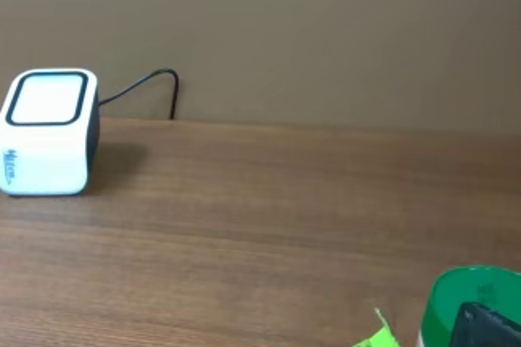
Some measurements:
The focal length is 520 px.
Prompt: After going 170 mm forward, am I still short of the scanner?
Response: yes

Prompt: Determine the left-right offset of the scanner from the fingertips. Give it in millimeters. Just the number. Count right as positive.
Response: -144

